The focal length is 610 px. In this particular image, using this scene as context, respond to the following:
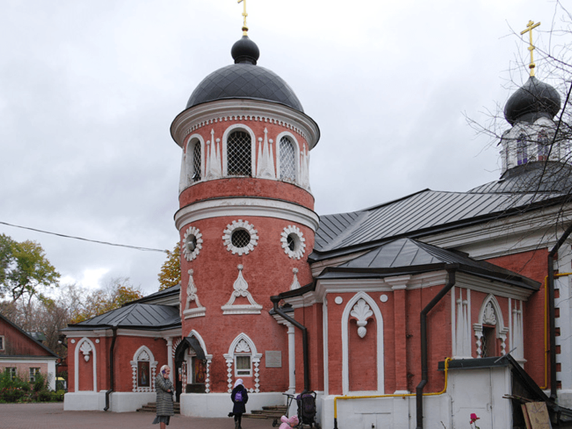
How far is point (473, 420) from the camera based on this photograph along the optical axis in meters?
7.77

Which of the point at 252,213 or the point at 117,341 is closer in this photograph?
the point at 252,213

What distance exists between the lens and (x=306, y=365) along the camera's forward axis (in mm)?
16244

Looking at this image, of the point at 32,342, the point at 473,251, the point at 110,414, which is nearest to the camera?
the point at 473,251

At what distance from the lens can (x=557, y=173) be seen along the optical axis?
25.9 ft

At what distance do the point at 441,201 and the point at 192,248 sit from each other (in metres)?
8.85

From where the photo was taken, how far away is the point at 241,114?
64.9 ft

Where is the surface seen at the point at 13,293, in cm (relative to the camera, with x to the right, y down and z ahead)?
(-2385, 689, 5391)

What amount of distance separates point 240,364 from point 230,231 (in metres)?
4.10

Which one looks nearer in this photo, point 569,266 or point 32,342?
point 569,266

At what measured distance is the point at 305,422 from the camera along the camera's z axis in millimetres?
14264

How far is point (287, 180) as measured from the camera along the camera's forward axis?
792 inches

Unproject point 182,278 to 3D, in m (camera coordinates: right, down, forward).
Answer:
(-3.52, 2.17, 20.81)

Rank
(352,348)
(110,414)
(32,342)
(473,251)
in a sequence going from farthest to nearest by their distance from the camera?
(32,342), (110,414), (473,251), (352,348)

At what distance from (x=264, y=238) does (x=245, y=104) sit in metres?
4.36

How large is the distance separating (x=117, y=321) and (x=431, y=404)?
1469 centimetres

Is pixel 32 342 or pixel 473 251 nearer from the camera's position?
pixel 473 251

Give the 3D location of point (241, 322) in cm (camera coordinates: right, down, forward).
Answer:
(-138, 331, 1881)

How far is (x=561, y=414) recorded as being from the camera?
1295 centimetres

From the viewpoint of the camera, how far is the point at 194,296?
19.6m

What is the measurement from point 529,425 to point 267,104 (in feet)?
40.9

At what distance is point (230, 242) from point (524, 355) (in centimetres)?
909

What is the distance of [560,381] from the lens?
617 inches
